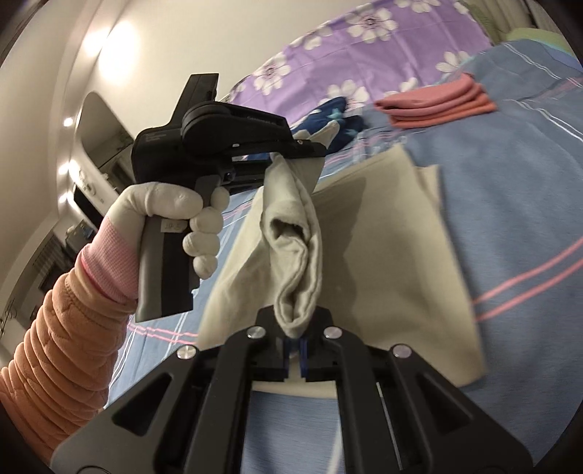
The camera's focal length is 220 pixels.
1. what is distance of pixel x=349, y=123 to the camera
I need it in cm.
48.4 centimeters.
2. Is pixel x=397, y=64 more than 30 centimeters from where the picture was taken? Write 1 for yes and 0 for no.
1
3. How far away does pixel x=410, y=225 sit from the point where this was shot in cm?
17.7 centimeters.
4. I wonder if pixel x=241, y=205 is further away from the camera than pixel x=121, y=234. Write 1 for yes and 0 for no.
1
5. Estimate depth: pixel x=265, y=346. I need it in cm.
8.2 centimeters.
6. Find the depth of pixel x=185, y=349. I need it in cm.
7.0 centimeters.
7. How far do you reckon pixel x=241, y=205 is from pixel x=121, y=234 in cm?
44.1 centimeters.
